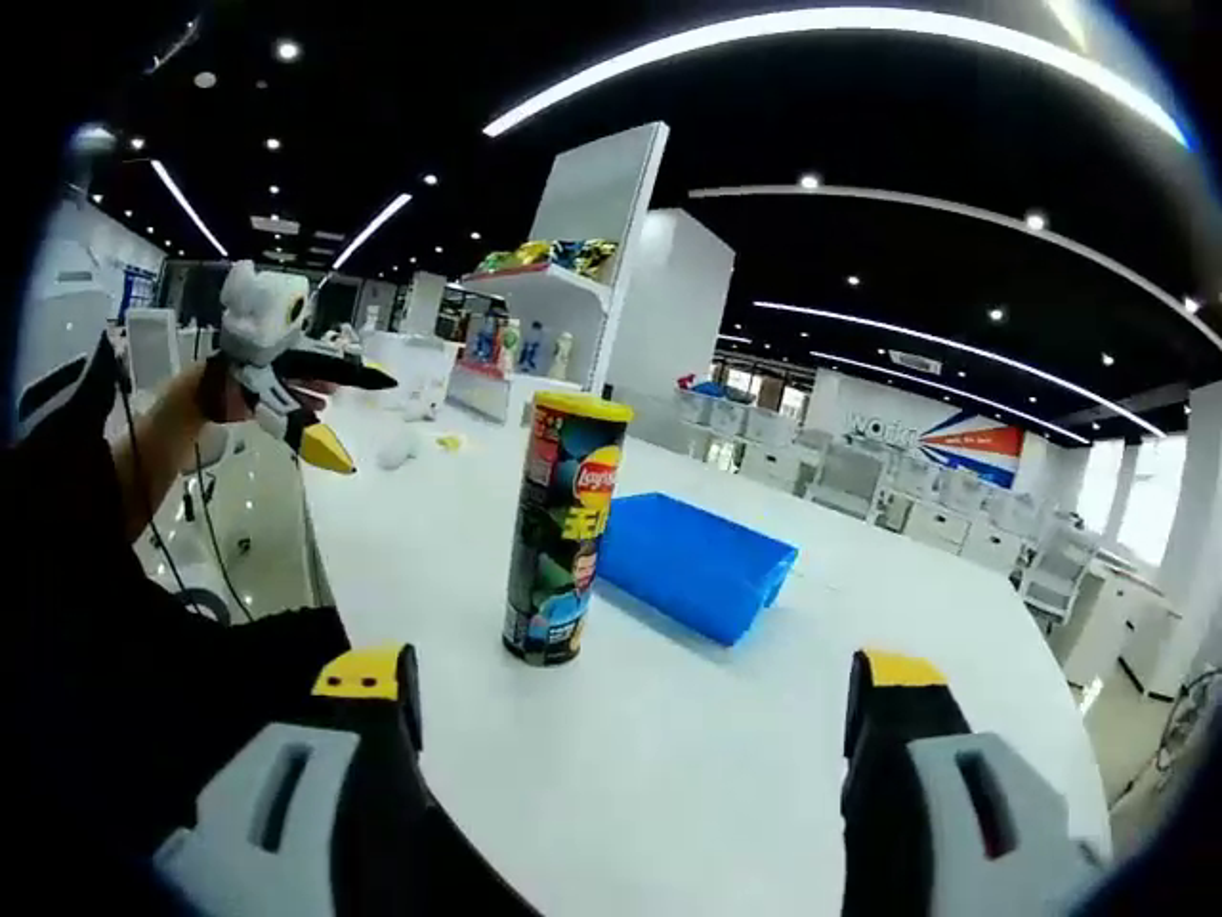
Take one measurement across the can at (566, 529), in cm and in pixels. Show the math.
Real span ≈ 5.9 cm
Edge pixels: (516, 522), (599, 535)
Span in the image = sqrt((599 - 516)^2 + (535 - 522)^2) = 84 px
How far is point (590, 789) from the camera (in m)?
0.180
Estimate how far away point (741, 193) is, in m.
2.755
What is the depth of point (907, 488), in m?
2.019
